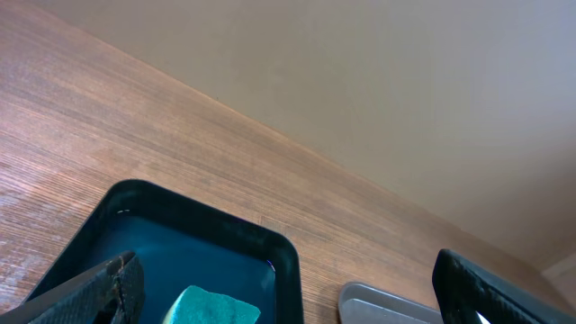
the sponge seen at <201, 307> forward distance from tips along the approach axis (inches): 3.0
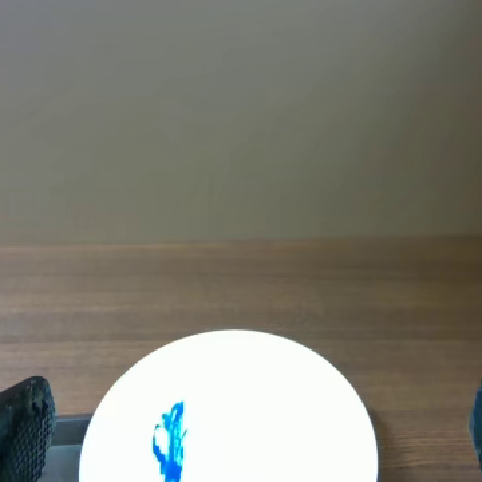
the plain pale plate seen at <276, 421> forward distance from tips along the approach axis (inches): 6.1
